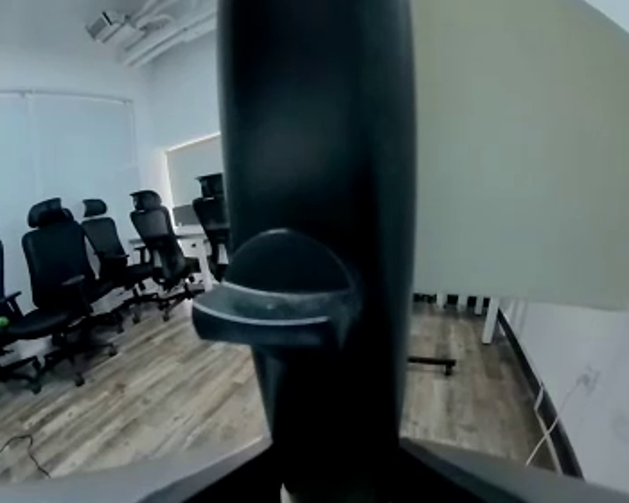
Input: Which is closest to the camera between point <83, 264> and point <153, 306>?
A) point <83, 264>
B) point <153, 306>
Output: A)
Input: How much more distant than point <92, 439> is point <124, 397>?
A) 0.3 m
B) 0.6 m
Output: A)
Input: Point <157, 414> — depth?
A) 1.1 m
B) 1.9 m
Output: A)
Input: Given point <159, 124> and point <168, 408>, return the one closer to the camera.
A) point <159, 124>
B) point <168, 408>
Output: B)
